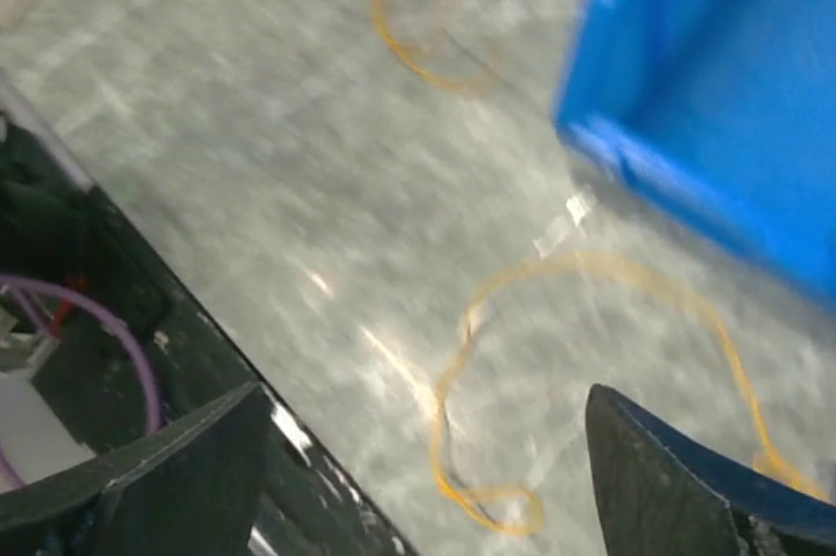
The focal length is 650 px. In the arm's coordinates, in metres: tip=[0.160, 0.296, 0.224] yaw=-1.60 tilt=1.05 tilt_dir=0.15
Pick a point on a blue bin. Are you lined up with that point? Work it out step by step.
Blue bin: at (764, 76)
Going straight down, the gripper lands at: (561, 409)
Offset right in the picture ≈ 0.110 m
Offset up in the picture ≈ 0.172 m
Picture right, in the arm's axes = (cos(yaw), sin(yaw)) = (cos(-1.60), sin(-1.60)) = (-0.029, -1.000)
Picture up, in the arm's axes = (-sin(yaw), cos(yaw)) = (1.000, -0.029)
Move = offset right × picture right + offset up × picture up = 0.110 × (-0.029, -1.000) + 0.172 × (1.000, -0.029) = (0.169, -0.115) m
New position = tip + move = (0.160, 0.296) + (0.169, -0.115) = (0.329, 0.181) m
Length of the move = √(0.169² + (-0.115)²) = 0.204 m
Lined up (within 0.02 m)? 0.204 ≥ 0.02, so no
